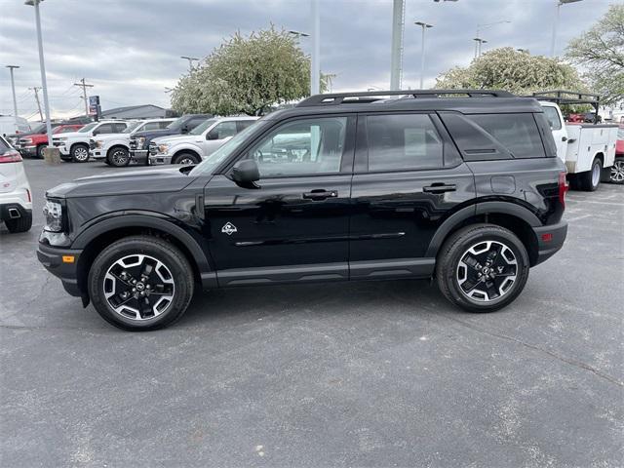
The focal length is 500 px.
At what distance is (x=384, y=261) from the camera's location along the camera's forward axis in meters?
4.28

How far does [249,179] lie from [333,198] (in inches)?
27.8

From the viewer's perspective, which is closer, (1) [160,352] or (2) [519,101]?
(1) [160,352]

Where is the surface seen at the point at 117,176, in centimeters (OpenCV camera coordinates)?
(-165, -48, 425)

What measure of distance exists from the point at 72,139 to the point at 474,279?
2179 cm

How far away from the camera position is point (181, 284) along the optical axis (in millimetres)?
4066

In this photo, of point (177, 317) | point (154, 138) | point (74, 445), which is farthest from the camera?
point (154, 138)

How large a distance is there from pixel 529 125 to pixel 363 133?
1520 mm

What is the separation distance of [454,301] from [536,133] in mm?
1658

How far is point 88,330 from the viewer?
4.20m

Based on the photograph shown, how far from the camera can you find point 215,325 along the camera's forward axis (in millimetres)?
4262

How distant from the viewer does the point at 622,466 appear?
2494mm

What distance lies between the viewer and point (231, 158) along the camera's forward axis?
13.4 ft

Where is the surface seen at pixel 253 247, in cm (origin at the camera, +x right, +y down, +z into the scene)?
(-47, 11, 407)

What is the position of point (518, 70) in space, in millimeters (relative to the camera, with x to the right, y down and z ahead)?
(9805, -7765, 23828)

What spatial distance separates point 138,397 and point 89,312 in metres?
1.76

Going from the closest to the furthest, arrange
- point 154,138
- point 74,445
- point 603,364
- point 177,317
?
1. point 74,445
2. point 603,364
3. point 177,317
4. point 154,138

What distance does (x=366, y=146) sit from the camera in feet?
13.8

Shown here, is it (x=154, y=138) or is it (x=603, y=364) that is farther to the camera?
(x=154, y=138)

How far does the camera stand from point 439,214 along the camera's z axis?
4230 millimetres

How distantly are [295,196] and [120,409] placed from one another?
1970mm

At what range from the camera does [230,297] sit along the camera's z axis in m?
4.91
